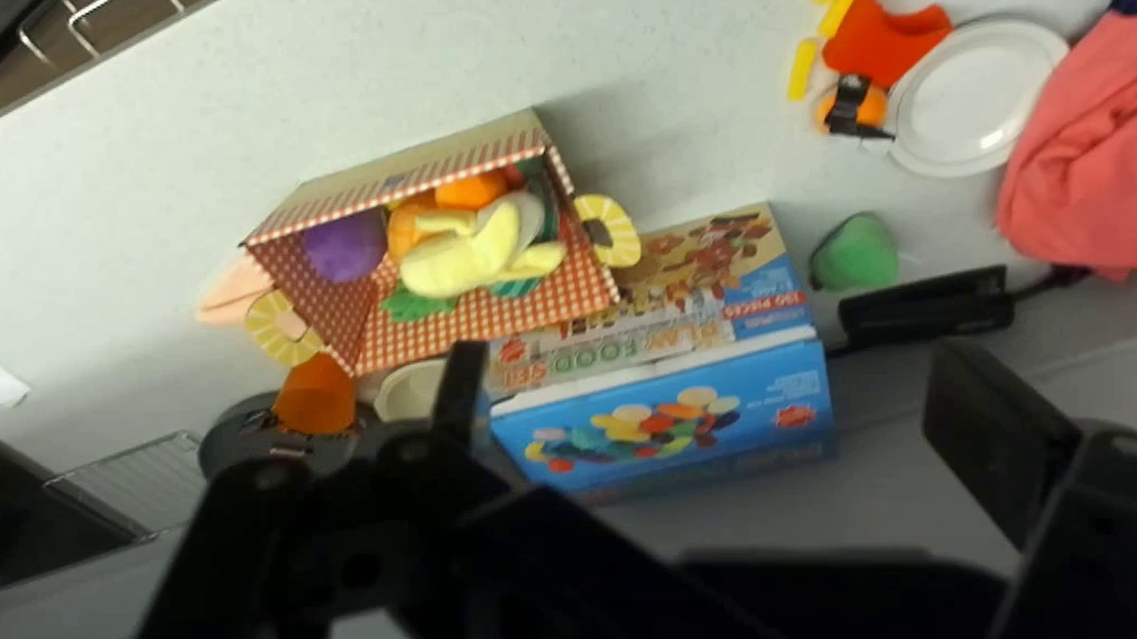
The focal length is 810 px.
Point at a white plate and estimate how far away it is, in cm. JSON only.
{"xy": [984, 99], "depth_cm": 69.4}
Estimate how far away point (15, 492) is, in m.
1.05
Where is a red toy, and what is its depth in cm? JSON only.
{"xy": [873, 45], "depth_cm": 64.2}
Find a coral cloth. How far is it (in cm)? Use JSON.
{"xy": [1133, 150], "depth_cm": 68.2}
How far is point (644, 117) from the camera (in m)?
0.70
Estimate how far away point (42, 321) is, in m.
0.84
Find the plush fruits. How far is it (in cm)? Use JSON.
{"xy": [467, 263], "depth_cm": 61.0}
